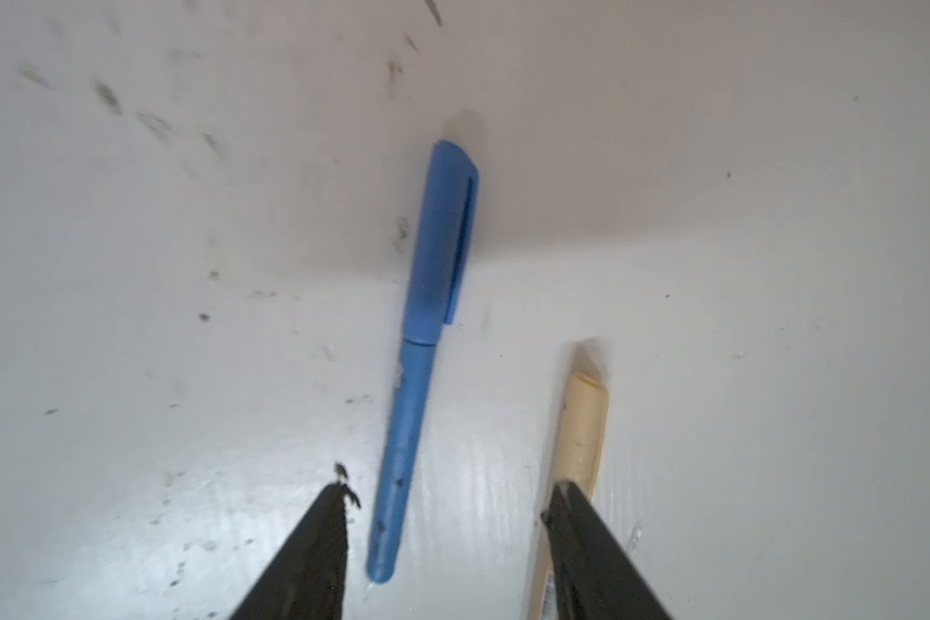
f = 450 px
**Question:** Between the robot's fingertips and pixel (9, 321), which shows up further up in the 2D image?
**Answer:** Pixel (9, 321).

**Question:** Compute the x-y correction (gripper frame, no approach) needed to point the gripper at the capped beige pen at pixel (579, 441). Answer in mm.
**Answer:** 46 mm right; 37 mm down.

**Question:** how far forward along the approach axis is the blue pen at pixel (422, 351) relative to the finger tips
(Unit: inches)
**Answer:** 2.0 in.

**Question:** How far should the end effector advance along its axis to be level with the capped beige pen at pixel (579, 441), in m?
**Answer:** 0.049 m.

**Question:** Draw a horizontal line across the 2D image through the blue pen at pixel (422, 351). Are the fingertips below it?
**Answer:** Yes.

